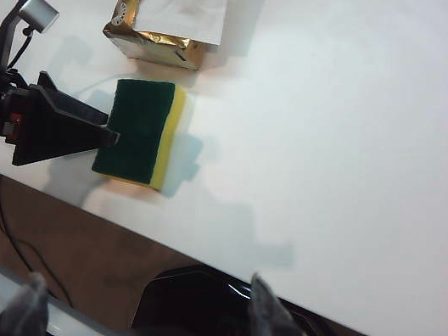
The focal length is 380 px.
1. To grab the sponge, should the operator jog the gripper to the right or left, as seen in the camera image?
left
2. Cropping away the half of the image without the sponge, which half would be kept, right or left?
left
